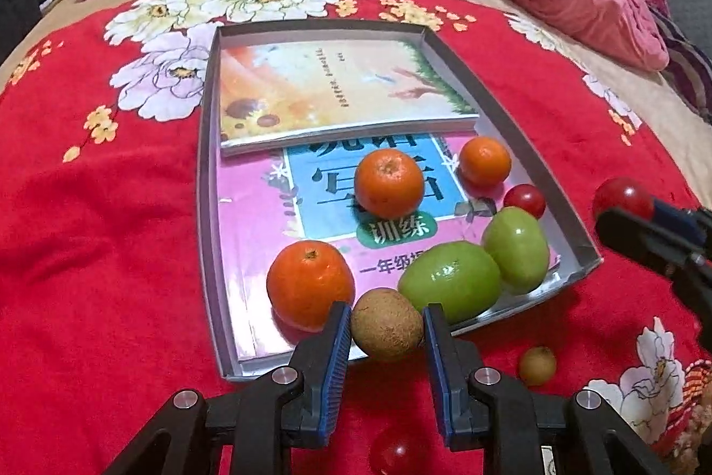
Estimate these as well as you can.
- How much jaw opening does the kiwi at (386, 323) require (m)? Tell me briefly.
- Roughly 0.03 m.
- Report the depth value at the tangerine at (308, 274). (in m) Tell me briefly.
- Somewhere near 0.13 m.
